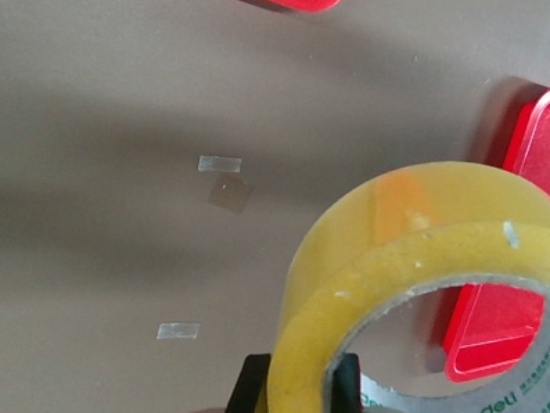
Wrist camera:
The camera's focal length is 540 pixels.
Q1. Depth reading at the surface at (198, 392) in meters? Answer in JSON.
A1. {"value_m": 0.455}

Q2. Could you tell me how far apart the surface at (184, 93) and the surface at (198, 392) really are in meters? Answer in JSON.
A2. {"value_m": 0.247}

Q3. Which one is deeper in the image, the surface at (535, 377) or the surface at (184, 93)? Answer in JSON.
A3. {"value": "surface at (184, 93)"}

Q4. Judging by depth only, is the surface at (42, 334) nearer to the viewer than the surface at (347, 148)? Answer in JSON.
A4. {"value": true}

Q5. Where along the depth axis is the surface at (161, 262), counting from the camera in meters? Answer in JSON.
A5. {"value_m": 0.393}

